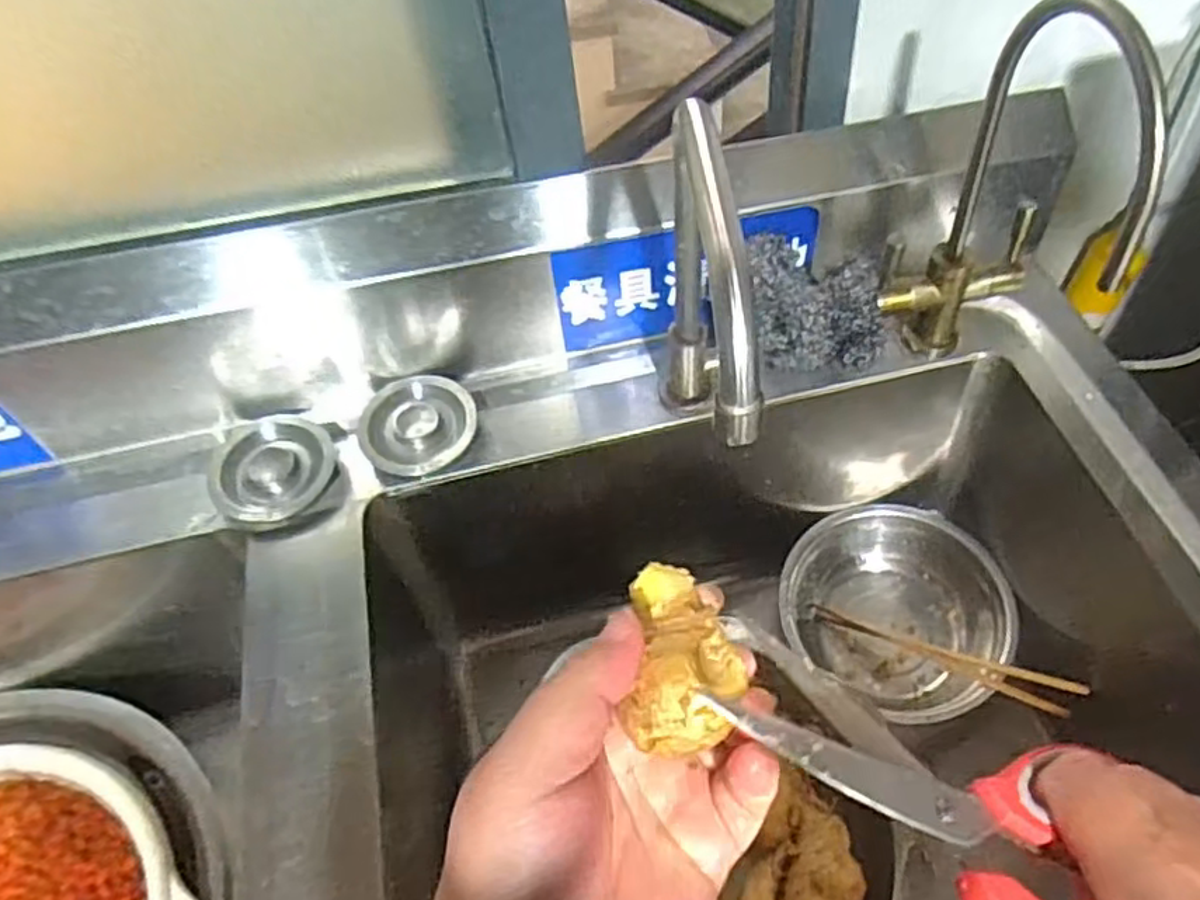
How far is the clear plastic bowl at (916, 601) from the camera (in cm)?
76.9
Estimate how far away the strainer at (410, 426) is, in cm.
61.5
